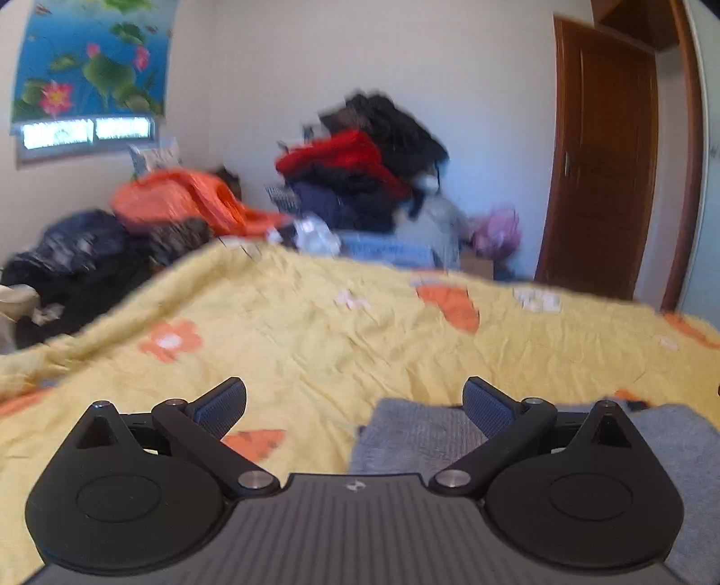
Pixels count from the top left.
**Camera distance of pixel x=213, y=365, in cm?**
34.5 centimeters

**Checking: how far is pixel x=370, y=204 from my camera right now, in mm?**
1519 millimeters

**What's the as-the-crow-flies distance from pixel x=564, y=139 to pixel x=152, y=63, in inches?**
111.1 inches

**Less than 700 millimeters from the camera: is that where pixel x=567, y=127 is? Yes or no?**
no

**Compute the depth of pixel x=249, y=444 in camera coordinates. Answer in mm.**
249 millimeters

